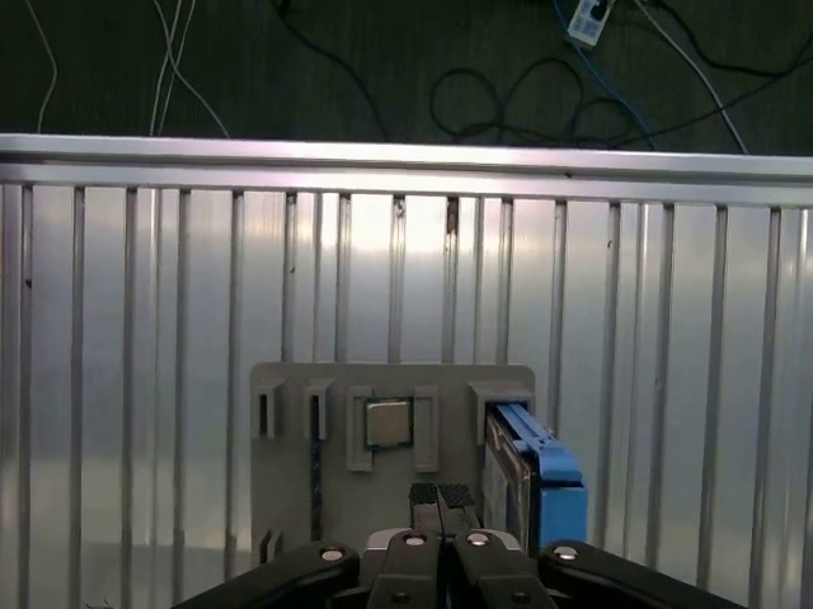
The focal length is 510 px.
Prompt: How wide is the small square chip from the gripper's point of view?
Response: 3.2 cm

Prompt: Checking: how far is the holder at pixel (292, 387) from the disk at pixel (532, 467)?
Response: 19.9 cm

Prompt: What is the depth value of the holder?
Response: 36.7 cm

Prompt: Is the disk or is the small square chip the farther one from the camera?
Response: the small square chip

